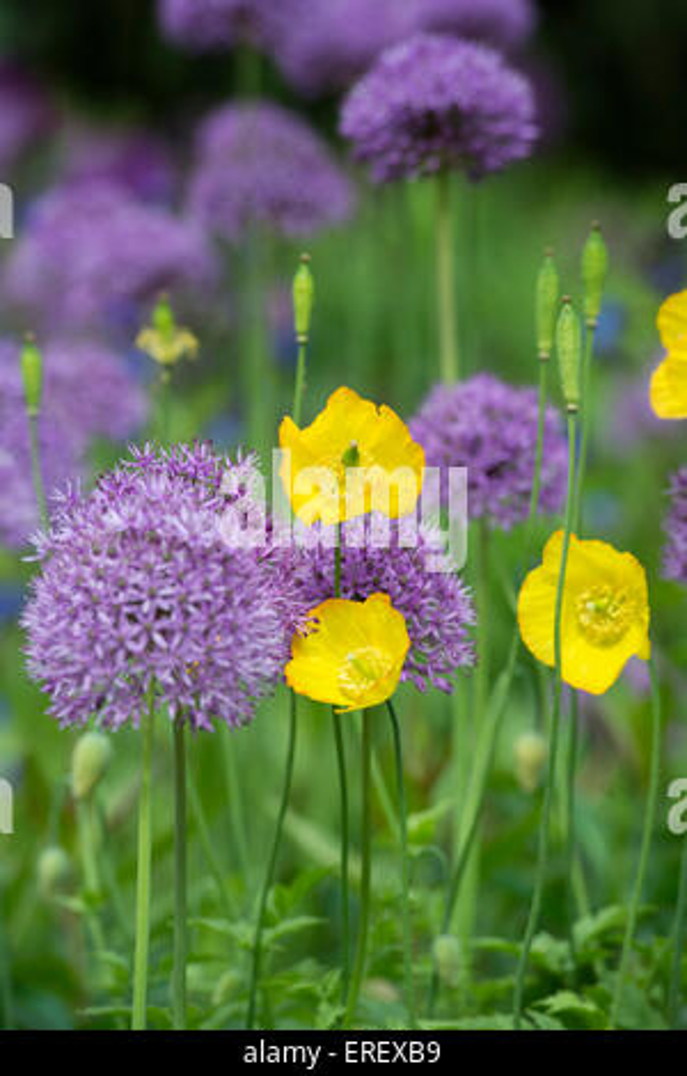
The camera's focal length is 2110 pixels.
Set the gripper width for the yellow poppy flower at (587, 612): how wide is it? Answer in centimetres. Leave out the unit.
5.7

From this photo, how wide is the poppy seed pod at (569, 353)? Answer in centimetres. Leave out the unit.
0.8

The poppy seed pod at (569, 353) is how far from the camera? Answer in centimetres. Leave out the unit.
72.1

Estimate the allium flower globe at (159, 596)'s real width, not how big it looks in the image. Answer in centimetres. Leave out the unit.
9.3

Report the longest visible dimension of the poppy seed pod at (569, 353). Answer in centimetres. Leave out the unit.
3.9

